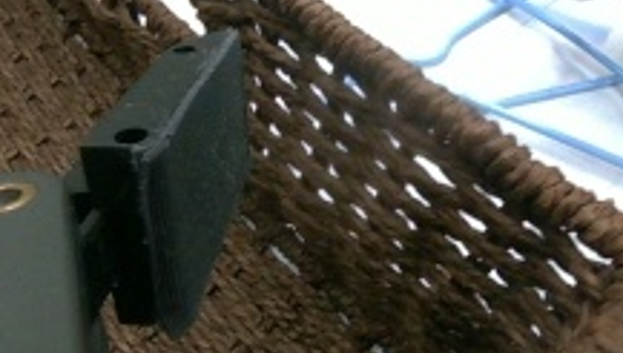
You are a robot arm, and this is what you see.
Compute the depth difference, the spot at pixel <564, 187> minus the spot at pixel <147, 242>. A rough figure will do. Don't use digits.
thirty-three millimetres

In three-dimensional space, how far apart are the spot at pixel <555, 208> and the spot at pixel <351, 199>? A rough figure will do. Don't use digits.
seventy-one millimetres

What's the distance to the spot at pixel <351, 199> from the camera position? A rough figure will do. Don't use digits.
one hundred seventy-seven millimetres

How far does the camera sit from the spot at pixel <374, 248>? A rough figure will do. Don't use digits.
one hundred seventy-nine millimetres

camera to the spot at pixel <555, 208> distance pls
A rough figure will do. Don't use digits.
one hundred fifteen millimetres

